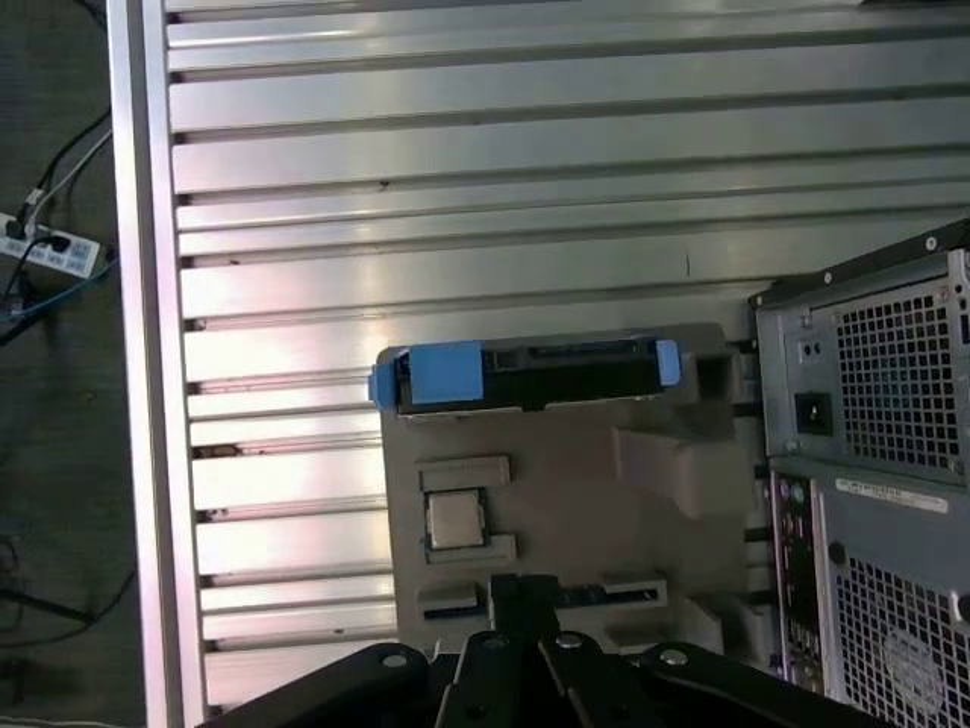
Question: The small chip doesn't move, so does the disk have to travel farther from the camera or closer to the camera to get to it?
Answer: farther

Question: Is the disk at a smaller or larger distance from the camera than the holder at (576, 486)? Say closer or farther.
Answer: closer

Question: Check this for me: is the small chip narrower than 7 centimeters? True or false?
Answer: true

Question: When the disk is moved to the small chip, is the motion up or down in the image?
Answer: down

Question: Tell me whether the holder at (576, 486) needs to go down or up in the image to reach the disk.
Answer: up

